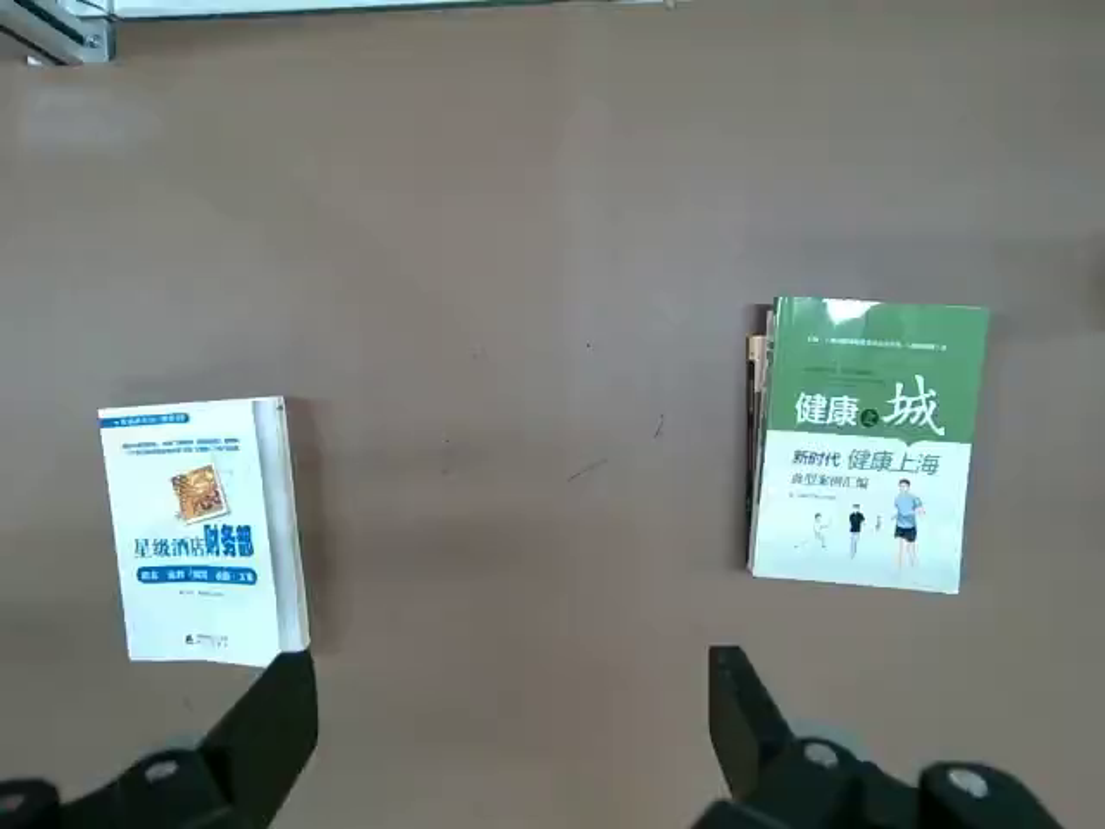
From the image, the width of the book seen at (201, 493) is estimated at 158 millimetres.
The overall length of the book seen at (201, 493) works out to 233 millimetres.
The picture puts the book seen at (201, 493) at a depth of 589 millimetres.
